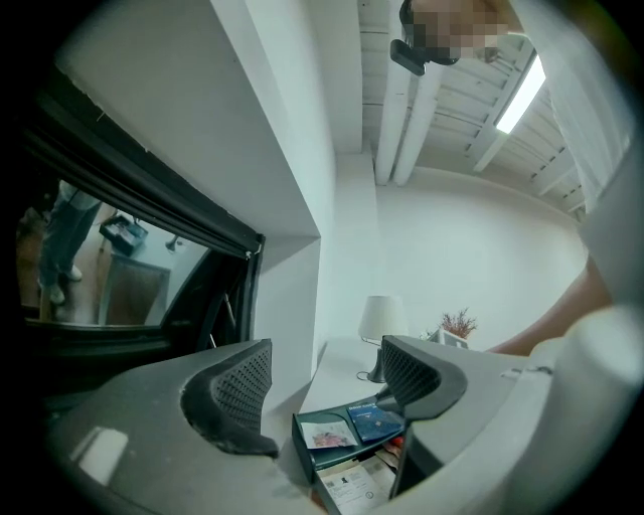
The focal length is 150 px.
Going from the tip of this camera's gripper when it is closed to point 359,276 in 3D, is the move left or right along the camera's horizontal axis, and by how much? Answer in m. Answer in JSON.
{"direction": "right", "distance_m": 0.276}

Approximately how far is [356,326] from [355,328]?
0.69 inches

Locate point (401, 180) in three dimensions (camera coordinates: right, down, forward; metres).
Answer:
(0.813, -0.817, 1.393)

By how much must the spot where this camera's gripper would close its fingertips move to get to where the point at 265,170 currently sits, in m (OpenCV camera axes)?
(-0.134, -0.240, 0.174)

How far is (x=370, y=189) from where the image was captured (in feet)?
4.367

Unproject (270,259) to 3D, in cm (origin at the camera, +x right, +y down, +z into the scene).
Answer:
(-24.8, 0.4, 66.7)

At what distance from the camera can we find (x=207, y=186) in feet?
1.046

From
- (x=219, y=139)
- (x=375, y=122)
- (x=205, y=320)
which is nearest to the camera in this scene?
(x=219, y=139)

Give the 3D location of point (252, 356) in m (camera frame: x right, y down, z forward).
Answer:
(-0.039, 0.053, 0.069)

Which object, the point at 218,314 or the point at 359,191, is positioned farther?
the point at 359,191

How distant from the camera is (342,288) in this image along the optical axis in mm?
1198

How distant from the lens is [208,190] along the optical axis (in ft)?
1.098

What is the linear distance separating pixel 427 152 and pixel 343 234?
1547 mm

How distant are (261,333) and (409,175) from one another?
5.846 feet

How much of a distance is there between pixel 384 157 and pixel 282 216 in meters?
1.238

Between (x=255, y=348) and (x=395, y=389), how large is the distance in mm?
87

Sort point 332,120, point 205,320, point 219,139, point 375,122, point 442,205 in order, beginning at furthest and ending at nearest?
point 442,205 → point 375,122 → point 332,120 → point 205,320 → point 219,139

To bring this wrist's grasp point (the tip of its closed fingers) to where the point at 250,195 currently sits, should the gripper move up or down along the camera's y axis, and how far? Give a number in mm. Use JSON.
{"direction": "up", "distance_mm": 225}

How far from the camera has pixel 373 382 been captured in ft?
1.622

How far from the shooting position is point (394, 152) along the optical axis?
43.68 inches

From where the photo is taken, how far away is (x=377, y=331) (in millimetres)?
520

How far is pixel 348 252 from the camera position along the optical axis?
125.4cm

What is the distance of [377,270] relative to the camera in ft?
3.921

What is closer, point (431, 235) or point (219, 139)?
point (219, 139)

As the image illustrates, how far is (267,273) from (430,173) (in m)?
2.043

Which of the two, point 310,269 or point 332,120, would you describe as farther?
point 332,120

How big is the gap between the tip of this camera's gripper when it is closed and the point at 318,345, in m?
0.661
